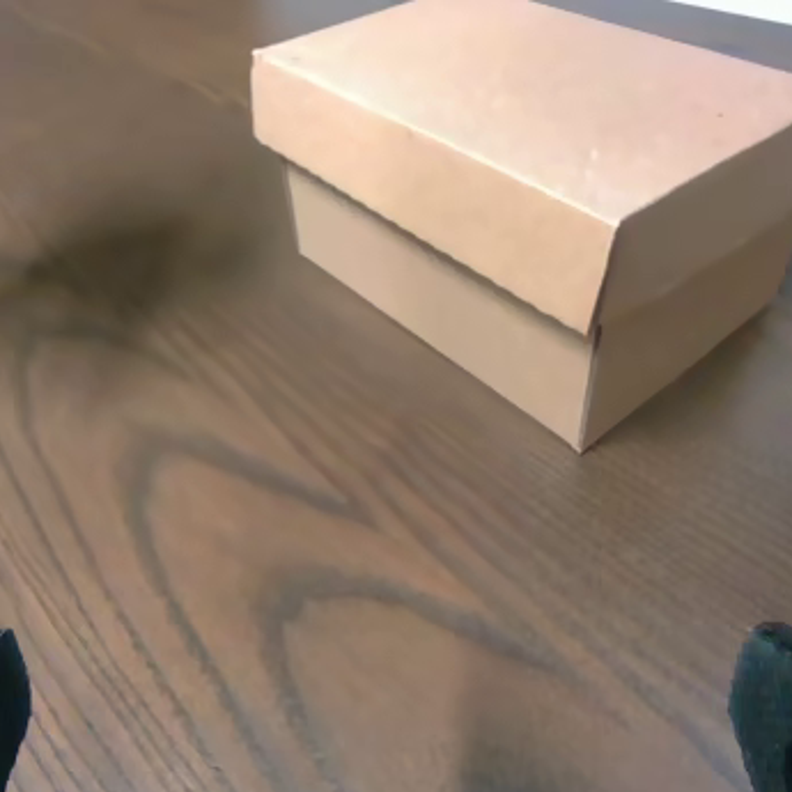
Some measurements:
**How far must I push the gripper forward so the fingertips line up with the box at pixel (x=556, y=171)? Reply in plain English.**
6.7 inches more.

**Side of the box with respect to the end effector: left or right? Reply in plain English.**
right

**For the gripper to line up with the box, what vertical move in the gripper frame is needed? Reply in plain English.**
Should be 1.7 inches up.

